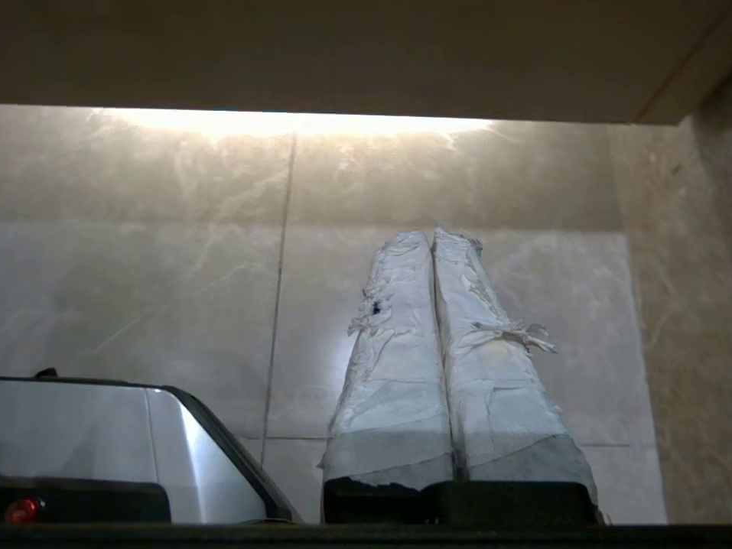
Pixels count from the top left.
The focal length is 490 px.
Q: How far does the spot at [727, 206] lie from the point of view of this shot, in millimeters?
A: 572
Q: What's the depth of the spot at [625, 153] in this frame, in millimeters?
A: 821
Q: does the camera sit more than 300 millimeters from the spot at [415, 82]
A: Yes
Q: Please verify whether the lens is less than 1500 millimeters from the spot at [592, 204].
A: Yes
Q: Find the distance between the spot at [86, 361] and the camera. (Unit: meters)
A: 0.751
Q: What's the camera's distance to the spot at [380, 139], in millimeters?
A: 880
